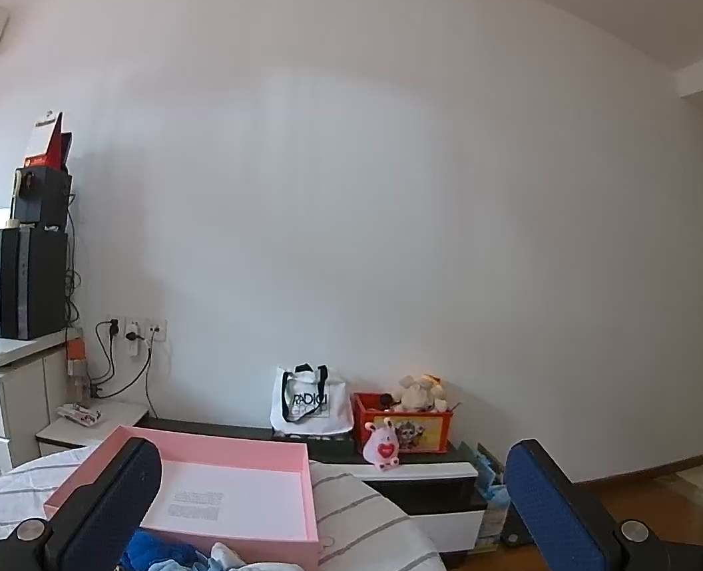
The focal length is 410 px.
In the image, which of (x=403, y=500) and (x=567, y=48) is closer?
(x=403, y=500)

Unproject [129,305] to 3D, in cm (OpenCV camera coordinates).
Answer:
(-89.4, 6.6, 148.7)

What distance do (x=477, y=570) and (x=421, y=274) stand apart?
4.064 ft

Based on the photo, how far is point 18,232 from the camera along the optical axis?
1.081 m

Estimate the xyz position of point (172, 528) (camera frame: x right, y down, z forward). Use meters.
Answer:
(-0.207, 0.278, 0.382)

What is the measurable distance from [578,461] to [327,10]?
2.621 m

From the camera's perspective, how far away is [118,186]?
1.471 meters

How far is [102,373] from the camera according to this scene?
1463mm

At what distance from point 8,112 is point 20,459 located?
164.0 centimetres

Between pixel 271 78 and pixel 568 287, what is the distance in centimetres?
165.8

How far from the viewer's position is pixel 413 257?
5.491ft

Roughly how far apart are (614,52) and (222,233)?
2.512 m

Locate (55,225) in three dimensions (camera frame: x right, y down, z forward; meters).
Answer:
(-1.139, -0.265, 1.283)

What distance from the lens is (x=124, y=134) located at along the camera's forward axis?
4.826ft

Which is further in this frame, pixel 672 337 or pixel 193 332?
pixel 672 337

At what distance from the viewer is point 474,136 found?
5.604ft

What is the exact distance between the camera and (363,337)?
164.6 centimetres

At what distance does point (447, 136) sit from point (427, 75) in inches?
12.17

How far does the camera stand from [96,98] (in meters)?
1.444

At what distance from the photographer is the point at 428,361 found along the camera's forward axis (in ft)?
5.562
